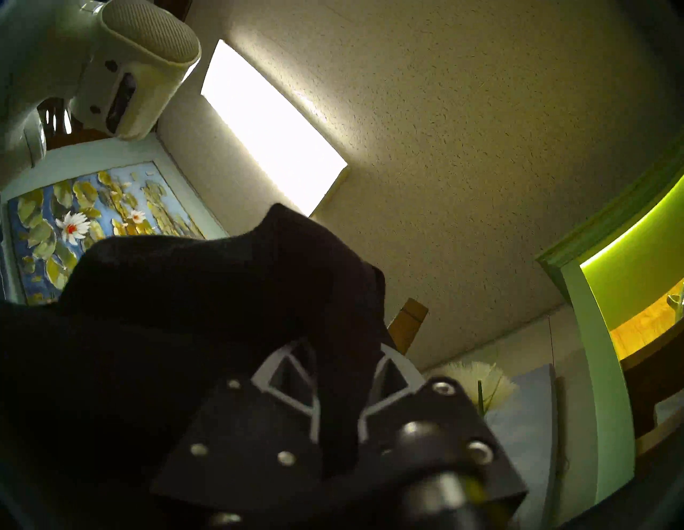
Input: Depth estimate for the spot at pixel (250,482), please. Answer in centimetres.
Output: 4.6
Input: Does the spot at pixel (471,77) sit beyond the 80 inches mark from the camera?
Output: No.
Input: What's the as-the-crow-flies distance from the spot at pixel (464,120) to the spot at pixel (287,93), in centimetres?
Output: 95.2
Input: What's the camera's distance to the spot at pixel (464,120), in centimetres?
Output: 98.8
